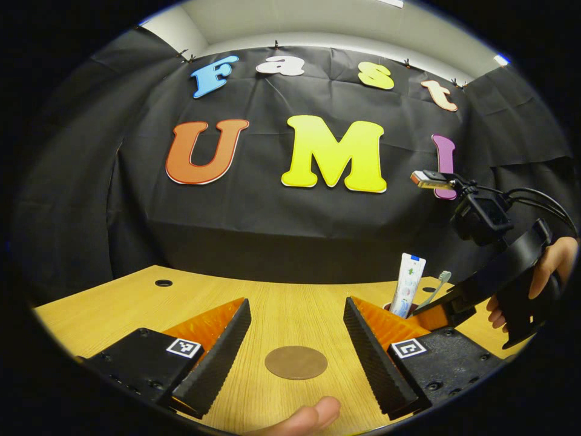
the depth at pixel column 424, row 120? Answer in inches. 22.7 inches.
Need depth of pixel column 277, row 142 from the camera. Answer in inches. 22.8 inches.
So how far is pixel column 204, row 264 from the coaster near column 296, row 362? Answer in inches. 17.7 inches.
